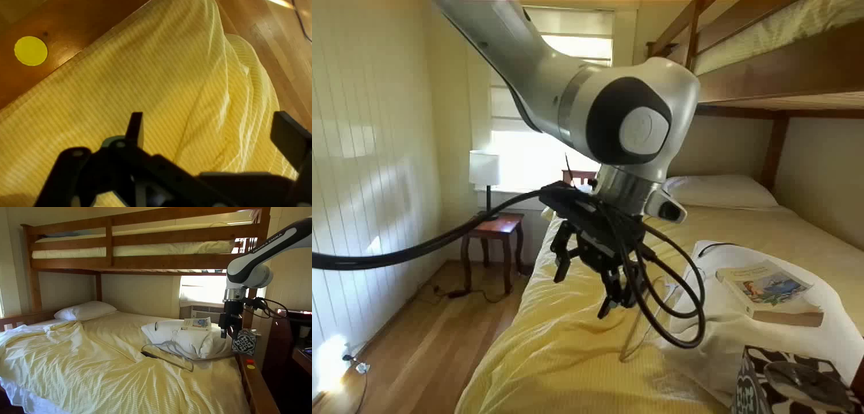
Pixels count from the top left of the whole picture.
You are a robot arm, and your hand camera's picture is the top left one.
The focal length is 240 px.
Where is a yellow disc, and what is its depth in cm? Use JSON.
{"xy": [31, 50], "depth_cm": 36.0}
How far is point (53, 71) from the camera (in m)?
0.37
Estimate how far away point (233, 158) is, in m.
0.42
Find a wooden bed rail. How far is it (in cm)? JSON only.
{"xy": [68, 28], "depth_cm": 36.8}
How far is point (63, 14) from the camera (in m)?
0.36
